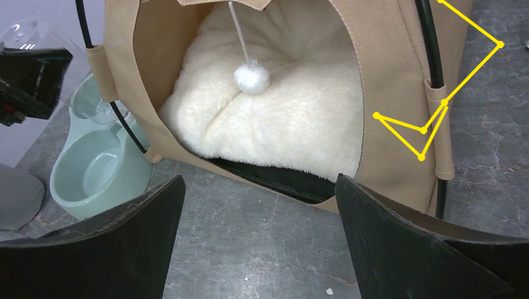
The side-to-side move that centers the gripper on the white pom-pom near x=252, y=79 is 0.9 cm to the left.
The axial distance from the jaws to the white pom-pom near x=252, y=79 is 16.2 cm.
